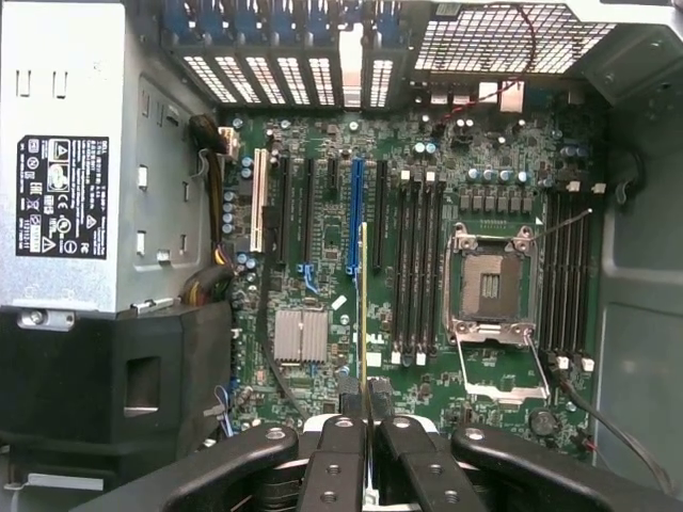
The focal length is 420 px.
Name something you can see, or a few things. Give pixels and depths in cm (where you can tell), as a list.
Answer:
- ram (363, 309)
- open CPU socket (489, 283): 35.3 cm

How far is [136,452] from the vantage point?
23.3cm

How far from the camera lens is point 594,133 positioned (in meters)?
0.35

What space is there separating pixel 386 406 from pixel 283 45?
218 mm

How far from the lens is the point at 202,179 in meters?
0.34

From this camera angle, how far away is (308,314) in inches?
13.98

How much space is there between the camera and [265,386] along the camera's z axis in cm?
36.5

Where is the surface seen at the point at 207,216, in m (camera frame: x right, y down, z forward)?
(-0.111, -0.038, 0.350)

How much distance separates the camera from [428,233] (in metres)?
0.35

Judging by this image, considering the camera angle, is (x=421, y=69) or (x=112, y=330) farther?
(x=421, y=69)

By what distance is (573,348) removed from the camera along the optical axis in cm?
34.9

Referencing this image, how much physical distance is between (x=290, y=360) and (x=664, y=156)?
317mm

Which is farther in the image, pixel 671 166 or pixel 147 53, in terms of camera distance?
pixel 671 166

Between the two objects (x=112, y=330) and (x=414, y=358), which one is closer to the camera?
(x=112, y=330)

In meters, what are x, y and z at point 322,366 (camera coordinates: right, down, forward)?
(-0.015, 0.091, 0.362)

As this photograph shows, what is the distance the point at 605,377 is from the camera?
341 millimetres

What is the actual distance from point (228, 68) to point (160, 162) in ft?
0.26

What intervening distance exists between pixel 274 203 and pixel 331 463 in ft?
0.97
